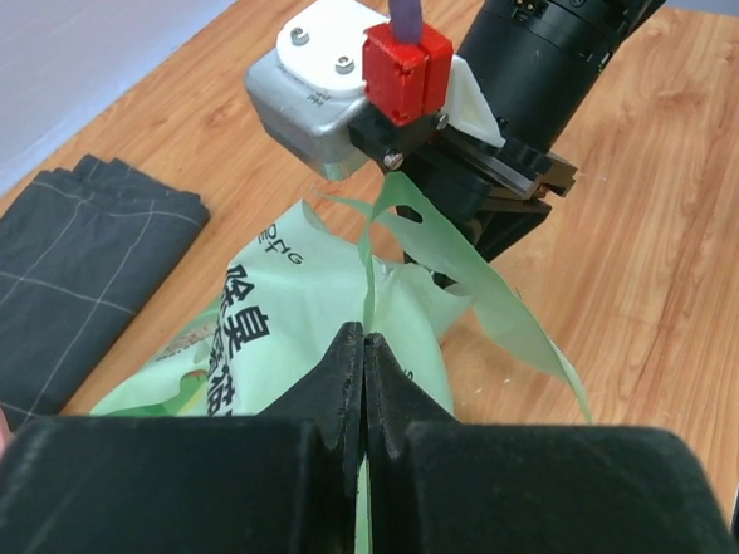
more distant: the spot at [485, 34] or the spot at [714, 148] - the spot at [714, 148]
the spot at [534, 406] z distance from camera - 0.33 m
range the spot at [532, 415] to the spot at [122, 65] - 0.63 m
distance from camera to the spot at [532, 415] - 0.33 m
